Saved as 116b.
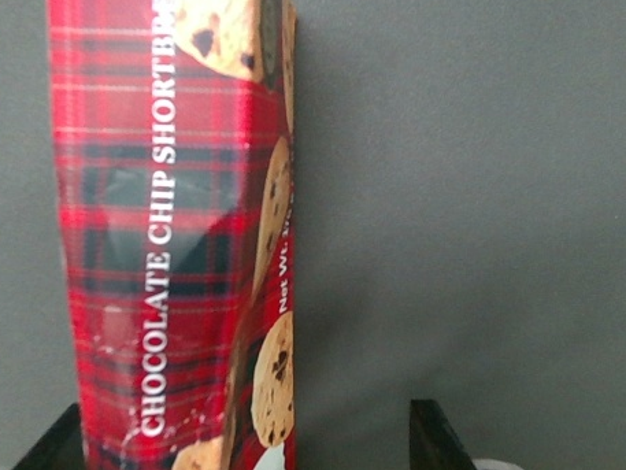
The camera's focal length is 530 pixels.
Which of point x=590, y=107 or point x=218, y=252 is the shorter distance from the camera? point x=218, y=252
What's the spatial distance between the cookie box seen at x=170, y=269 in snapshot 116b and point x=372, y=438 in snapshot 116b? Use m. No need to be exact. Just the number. 0.13
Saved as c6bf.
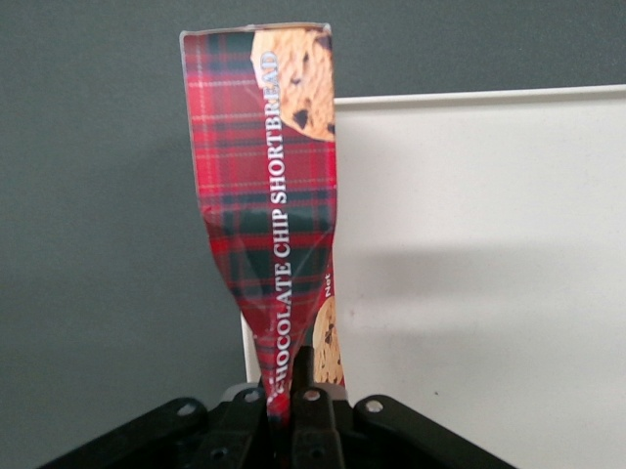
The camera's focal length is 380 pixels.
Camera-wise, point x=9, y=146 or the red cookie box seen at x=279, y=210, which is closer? red cookie box seen at x=279, y=210
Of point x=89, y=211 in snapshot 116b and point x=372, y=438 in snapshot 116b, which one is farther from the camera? point x=372, y=438 in snapshot 116b
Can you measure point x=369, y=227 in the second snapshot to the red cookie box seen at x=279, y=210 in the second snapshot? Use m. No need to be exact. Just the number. 0.13
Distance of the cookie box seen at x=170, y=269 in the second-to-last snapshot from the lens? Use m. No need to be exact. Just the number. 0.10
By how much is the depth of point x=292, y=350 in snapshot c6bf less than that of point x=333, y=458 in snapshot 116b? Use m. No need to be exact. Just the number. 0.09
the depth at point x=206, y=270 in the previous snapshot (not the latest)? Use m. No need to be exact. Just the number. 0.10
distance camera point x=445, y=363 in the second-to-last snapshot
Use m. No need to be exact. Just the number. 0.20
